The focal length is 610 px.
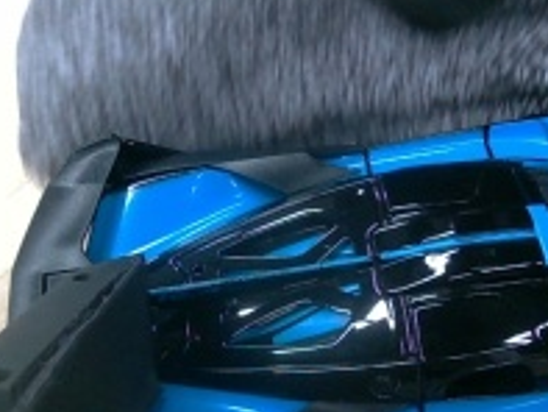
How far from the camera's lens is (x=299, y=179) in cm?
10.4

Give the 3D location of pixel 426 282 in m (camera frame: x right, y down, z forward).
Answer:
(0.024, 0.012, 0.091)

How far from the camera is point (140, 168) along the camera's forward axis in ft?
0.352

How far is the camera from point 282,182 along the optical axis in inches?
4.10

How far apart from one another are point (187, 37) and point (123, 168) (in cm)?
3.3

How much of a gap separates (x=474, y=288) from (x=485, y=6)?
0.064 meters

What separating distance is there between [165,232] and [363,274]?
33 mm

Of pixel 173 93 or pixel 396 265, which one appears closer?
pixel 396 265

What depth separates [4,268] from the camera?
0.475 ft

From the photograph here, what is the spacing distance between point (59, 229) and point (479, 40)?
88 millimetres

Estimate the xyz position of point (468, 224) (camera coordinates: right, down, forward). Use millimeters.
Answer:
(32, 3, 95)

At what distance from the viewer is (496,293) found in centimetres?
8.9

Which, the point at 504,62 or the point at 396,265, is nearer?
the point at 396,265

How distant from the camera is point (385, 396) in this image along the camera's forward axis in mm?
86

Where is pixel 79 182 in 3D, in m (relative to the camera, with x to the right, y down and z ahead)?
(-0.032, -0.004, 0.105)

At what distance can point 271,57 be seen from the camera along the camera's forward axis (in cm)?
12.5

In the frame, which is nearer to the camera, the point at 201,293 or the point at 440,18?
the point at 201,293

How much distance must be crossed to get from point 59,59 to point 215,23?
0.032 m

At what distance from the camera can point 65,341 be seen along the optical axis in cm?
7.0

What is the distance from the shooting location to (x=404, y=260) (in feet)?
0.304
